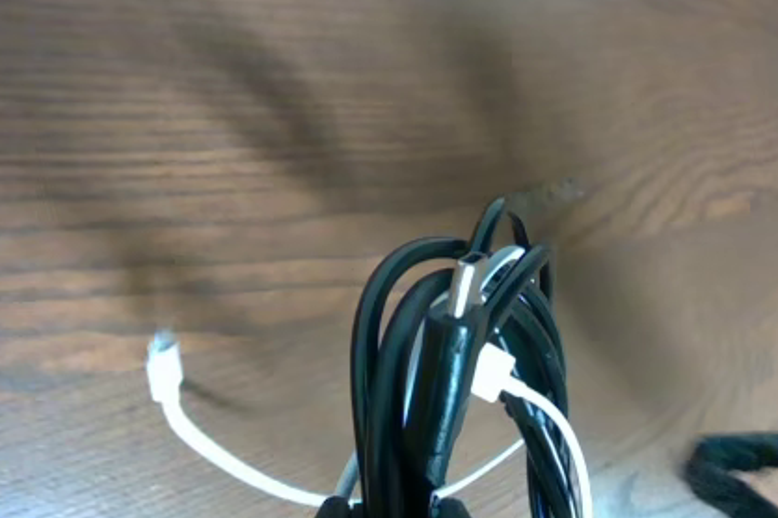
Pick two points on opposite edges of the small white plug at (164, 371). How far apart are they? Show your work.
Physical size: about 2.9 cm
Endpoints: (158, 333), (169, 397)
Apparent size = sqrt((169 - 158)^2 + (397 - 333)^2) = 65 px
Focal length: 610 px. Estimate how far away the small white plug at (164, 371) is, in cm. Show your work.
Depth = focal length * physical size / apparent size = 610 * 2.9 / 65 = 27.2 cm
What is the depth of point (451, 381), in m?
0.103
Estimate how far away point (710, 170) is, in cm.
58.0
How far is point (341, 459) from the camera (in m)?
0.318
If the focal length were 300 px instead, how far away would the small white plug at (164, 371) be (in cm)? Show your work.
Depth = focal length * physical size / apparent size = 300 * 2.9 / 65 = 13.4 cm
